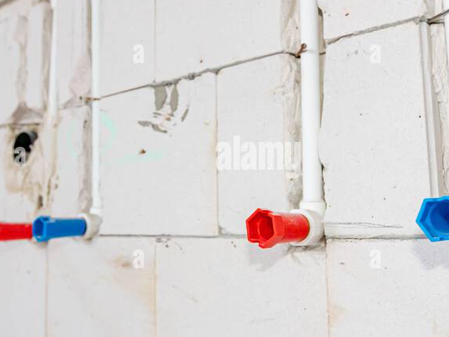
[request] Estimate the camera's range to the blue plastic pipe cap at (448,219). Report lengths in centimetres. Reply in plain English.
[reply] That's 63.7 centimetres.
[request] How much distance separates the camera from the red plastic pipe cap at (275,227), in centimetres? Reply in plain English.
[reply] Maybe 71.4 centimetres.
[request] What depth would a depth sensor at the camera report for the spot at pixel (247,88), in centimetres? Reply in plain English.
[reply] About 87.2 centimetres.
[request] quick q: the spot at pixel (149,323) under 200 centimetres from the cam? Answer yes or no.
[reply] yes
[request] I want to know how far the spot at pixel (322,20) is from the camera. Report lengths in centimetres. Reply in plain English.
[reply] It's about 83.0 centimetres away.
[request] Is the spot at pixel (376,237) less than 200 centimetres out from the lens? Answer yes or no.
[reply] yes
